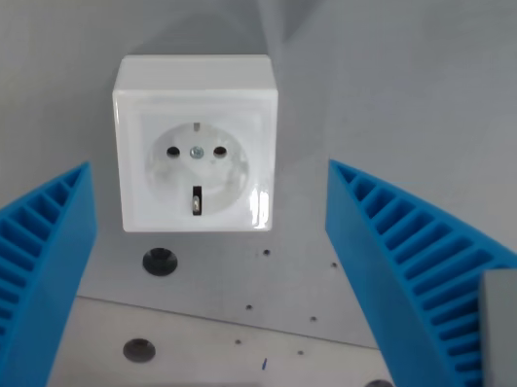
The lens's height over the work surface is 250 millimetres.
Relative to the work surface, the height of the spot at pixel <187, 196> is 39 millimetres.
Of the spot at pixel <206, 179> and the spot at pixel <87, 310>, the spot at pixel <87, 310> is lower.
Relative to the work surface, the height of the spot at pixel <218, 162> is 32 millimetres.
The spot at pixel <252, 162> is 48 millimetres above the work surface.
